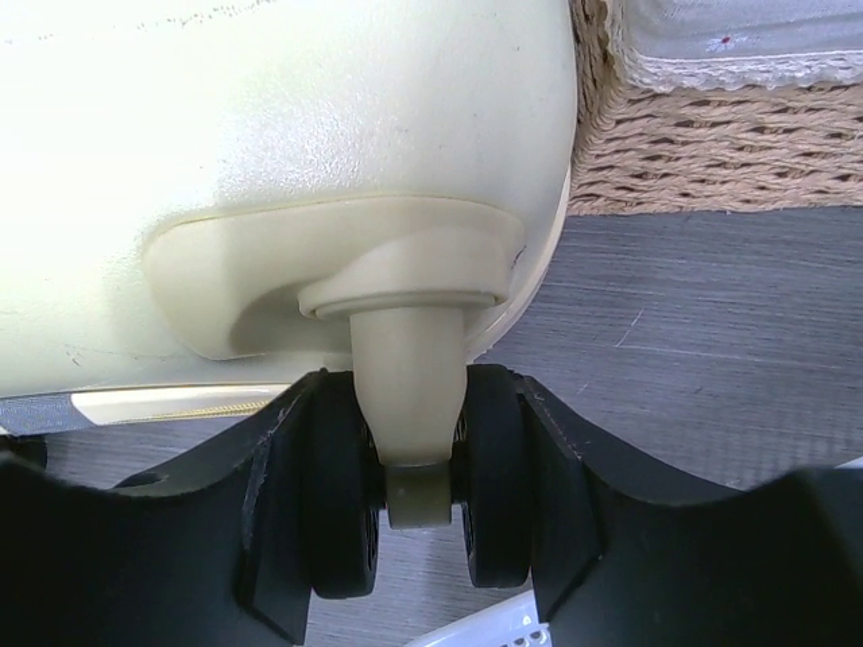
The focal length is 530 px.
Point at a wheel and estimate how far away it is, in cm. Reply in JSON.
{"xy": [495, 511], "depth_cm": 10.7}
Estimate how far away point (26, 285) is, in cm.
12.1
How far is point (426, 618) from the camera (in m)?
0.29
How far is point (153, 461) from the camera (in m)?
0.31
